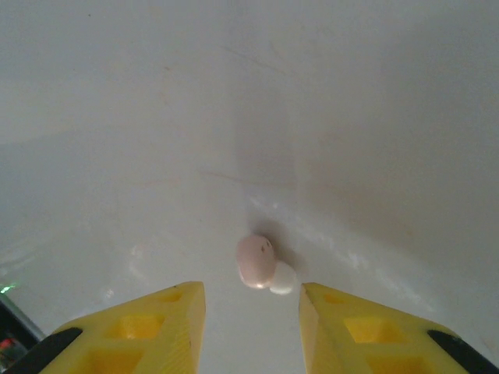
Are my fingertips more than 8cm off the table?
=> nope
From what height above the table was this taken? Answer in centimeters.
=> approximately 10.2cm
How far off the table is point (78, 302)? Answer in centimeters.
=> approximately 0.0cm
